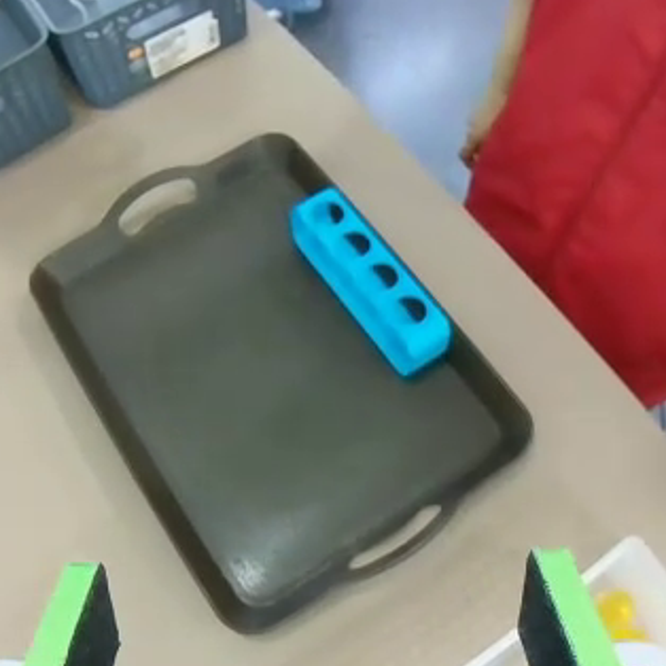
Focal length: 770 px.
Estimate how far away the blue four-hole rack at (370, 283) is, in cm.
65.5
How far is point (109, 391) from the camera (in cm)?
64.8
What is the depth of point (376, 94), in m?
1.978
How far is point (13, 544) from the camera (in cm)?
60.0
